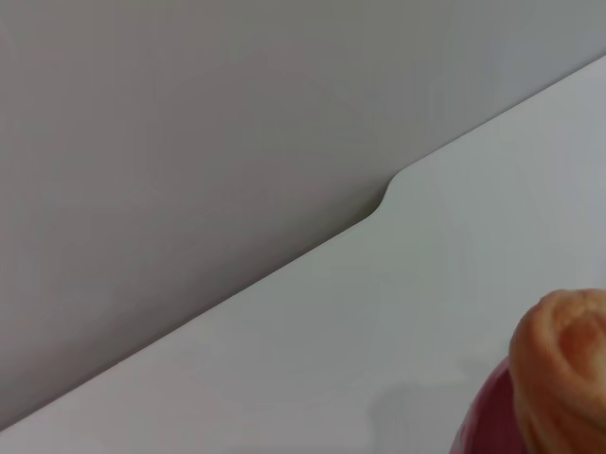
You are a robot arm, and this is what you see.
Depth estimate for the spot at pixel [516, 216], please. roughly 43.9 cm
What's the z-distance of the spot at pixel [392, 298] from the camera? roughly 39.2 cm
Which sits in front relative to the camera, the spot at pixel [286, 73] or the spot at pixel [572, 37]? the spot at pixel [286, 73]
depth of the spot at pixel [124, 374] roughly 36.6 cm
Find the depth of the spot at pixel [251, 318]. roughly 38.9 cm
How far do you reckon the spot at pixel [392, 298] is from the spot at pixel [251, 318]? roughly 9.7 cm
